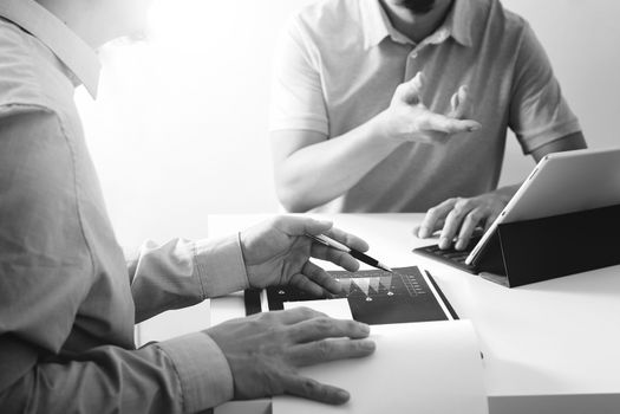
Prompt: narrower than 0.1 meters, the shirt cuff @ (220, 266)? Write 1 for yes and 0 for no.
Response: 1

